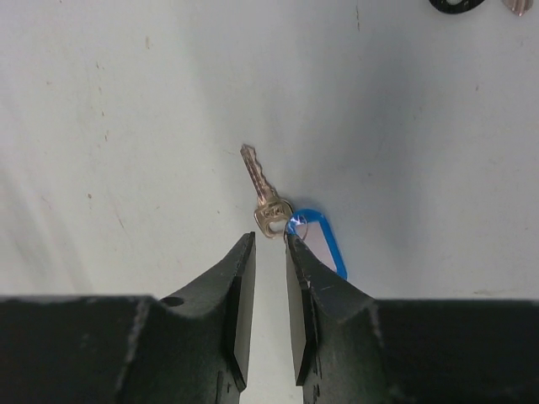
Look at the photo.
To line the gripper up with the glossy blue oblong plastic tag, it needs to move 19 mm right.
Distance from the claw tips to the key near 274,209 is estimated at 32 mm.
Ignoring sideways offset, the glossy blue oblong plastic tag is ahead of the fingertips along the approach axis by 19 mm.
